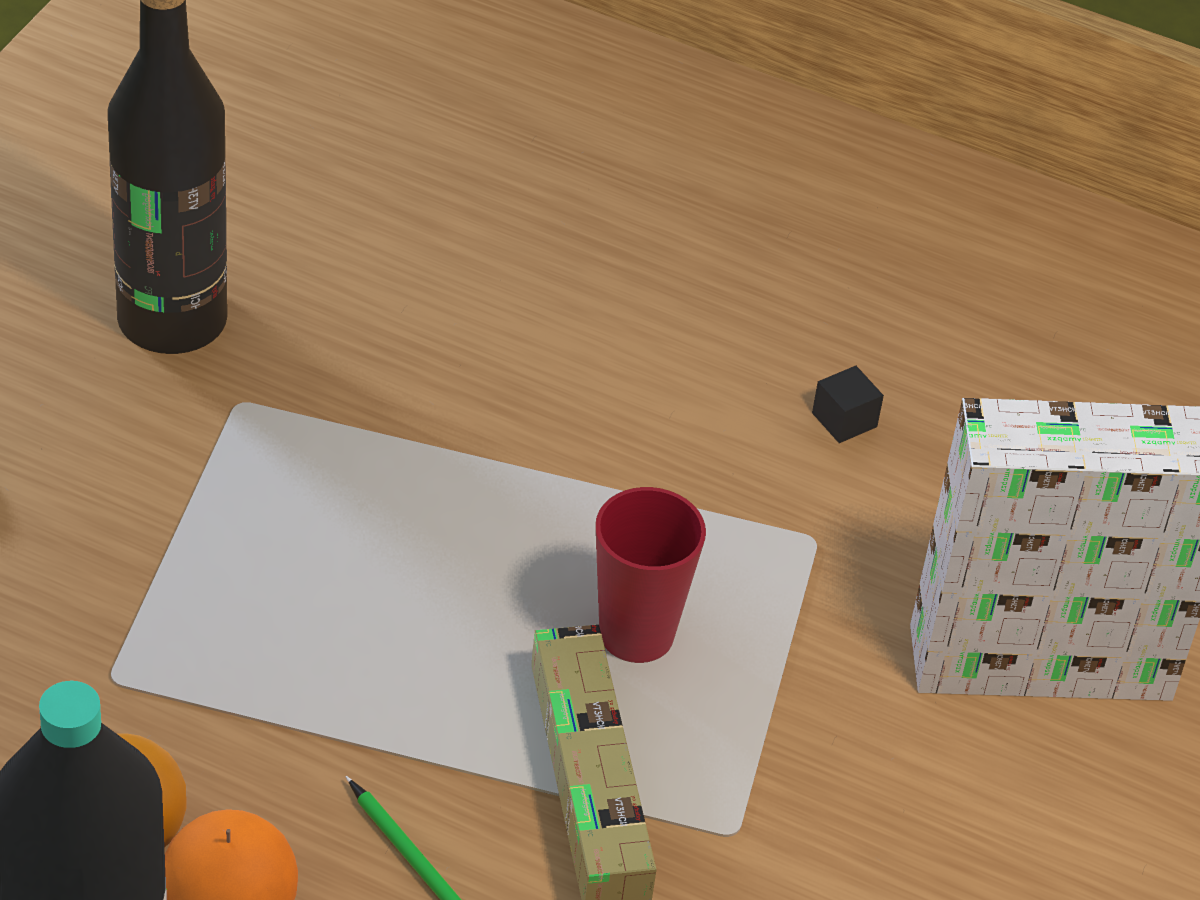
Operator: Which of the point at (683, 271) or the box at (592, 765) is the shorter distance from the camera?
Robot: box at (592, 765)
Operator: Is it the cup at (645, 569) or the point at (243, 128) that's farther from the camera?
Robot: point at (243, 128)
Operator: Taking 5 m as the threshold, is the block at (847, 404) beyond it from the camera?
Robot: no
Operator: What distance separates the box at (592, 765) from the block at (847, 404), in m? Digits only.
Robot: 0.36
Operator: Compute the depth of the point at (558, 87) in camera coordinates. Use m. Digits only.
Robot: 2.42
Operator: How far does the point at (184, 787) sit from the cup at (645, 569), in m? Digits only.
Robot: 0.31
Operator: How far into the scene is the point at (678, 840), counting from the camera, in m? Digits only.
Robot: 1.95
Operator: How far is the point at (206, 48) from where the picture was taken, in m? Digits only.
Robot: 2.42
